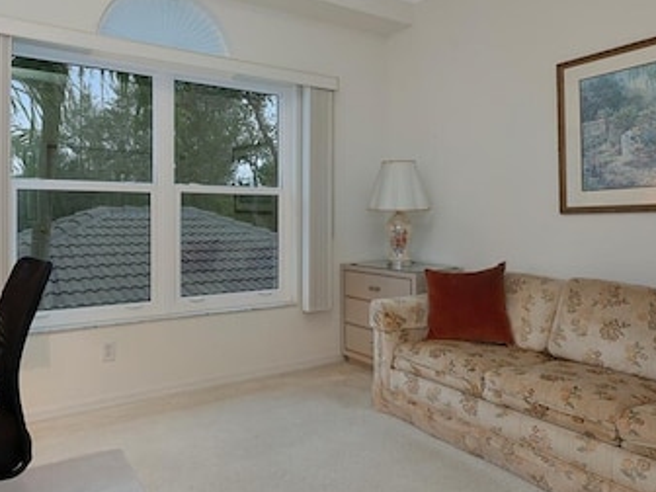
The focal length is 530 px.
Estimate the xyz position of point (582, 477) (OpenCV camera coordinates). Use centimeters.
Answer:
(101, 93, 226)

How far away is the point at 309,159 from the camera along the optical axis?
3986mm

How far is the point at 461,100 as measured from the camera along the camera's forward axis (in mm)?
3942

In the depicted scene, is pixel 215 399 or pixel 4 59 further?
pixel 215 399

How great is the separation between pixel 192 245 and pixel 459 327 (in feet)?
6.10

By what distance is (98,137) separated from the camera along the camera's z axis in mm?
3250

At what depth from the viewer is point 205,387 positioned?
3614 millimetres

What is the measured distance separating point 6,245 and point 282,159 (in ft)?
6.75

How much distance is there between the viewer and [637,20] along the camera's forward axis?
301 cm

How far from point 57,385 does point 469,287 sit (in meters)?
2.49

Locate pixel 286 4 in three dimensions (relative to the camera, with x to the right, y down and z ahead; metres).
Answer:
(-0.31, -1.72, 3.70)

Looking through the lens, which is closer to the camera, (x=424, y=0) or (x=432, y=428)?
(x=432, y=428)

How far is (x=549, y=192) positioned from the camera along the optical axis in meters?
3.47

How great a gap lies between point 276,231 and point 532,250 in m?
1.82

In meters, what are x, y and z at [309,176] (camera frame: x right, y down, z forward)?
(-0.16, -0.53, 3.98)

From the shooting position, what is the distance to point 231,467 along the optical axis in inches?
98.8

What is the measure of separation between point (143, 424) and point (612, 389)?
7.69ft

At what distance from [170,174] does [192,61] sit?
764 millimetres

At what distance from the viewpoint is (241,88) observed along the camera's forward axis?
386 cm

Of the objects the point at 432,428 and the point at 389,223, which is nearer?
the point at 432,428

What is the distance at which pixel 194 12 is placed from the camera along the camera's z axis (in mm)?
3450

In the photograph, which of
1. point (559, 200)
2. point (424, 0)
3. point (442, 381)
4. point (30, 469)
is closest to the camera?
point (30, 469)

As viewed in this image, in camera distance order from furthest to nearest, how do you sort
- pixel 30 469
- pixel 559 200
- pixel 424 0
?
pixel 424 0 > pixel 559 200 > pixel 30 469
